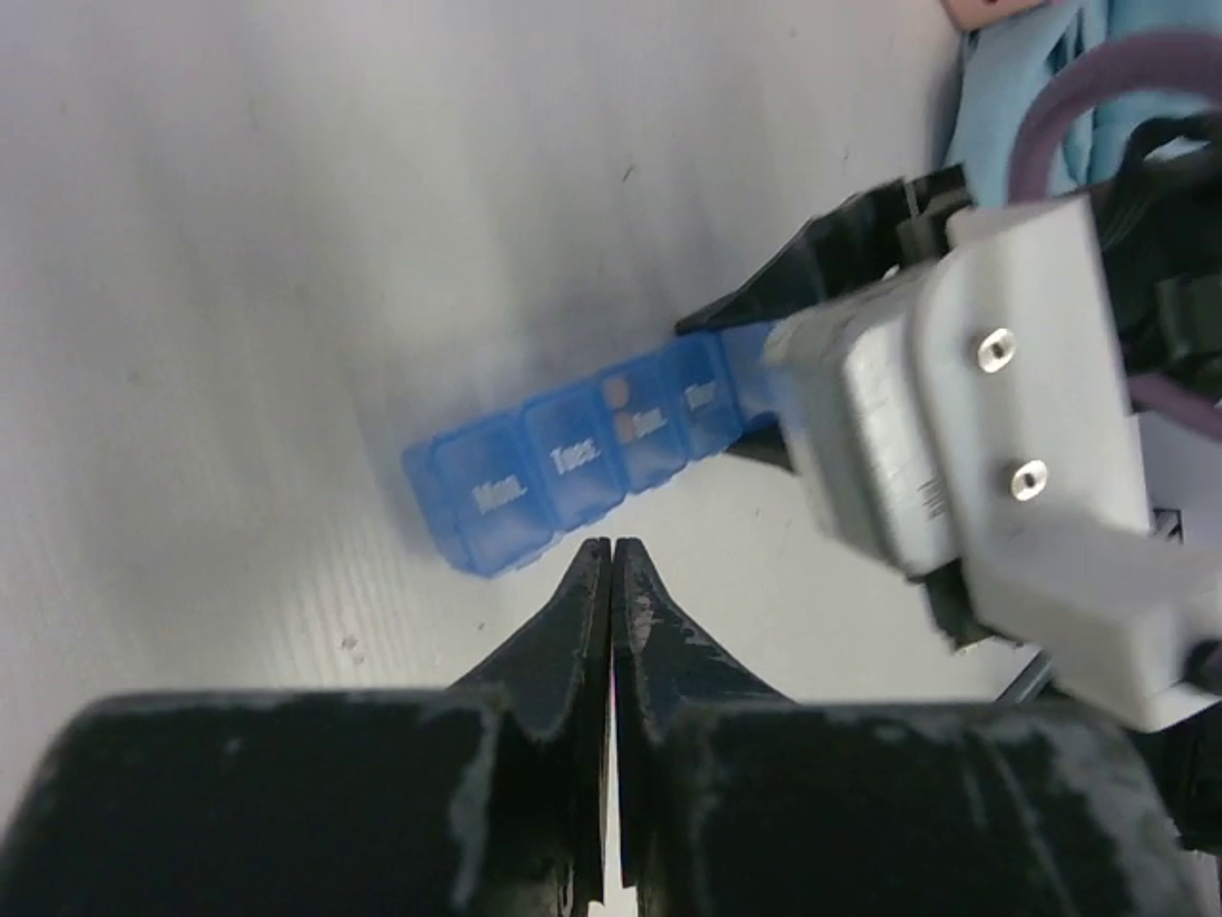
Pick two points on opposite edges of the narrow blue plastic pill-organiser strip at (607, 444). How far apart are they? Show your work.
True span ≈ 3.7 cm
Endpoints: (582, 381), (627, 494)
Apparent span = √((627 − 582)² + (494 − 381)²) = 122 px
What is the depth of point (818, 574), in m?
0.321
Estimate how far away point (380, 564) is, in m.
0.197
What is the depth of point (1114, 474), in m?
0.107
